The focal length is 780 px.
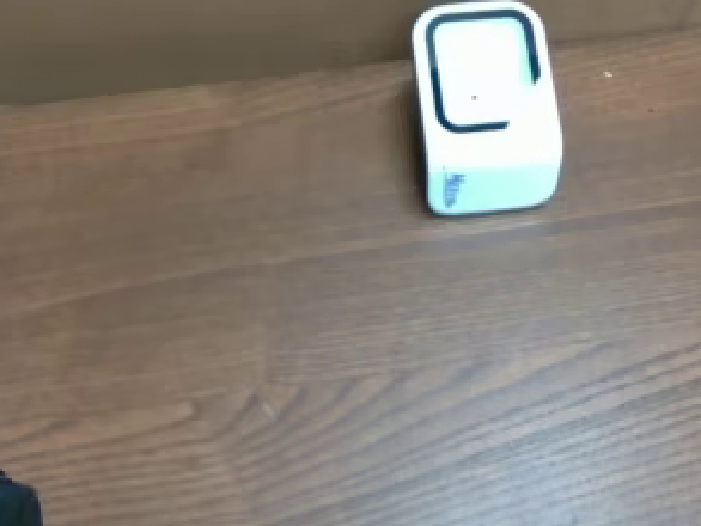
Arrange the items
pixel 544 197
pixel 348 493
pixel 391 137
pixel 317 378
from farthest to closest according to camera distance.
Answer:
pixel 391 137 > pixel 544 197 > pixel 317 378 > pixel 348 493

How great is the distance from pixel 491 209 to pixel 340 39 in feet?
0.615

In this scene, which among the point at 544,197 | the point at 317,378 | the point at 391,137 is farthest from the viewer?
the point at 391,137

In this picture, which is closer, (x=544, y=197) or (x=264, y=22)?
(x=544, y=197)

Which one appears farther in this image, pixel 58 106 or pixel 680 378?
pixel 58 106

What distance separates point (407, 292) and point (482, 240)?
0.065 metres

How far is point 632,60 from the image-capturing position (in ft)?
1.973

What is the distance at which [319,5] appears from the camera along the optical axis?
1.882ft

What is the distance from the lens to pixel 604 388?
47.9 centimetres

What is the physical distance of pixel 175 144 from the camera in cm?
58.3

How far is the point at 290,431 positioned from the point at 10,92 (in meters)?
0.375

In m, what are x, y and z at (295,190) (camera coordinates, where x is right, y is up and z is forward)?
(-0.038, 0.052, 0.558)

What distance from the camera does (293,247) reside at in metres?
0.537

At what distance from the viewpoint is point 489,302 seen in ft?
1.674

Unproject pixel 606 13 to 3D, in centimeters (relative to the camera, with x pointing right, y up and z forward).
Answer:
(20.3, 19.8, 59.7)

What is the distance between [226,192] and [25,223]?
0.140m

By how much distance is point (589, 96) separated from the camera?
23.08 inches

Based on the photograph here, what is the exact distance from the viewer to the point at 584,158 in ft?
1.834

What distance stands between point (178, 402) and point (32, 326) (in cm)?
11.4

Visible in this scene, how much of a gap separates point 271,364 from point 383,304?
0.082 metres

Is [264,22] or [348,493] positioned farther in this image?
[264,22]

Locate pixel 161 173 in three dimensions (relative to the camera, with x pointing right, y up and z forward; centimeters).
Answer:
(-13.6, 6.5, 57.0)

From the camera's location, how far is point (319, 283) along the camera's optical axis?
1.716 ft
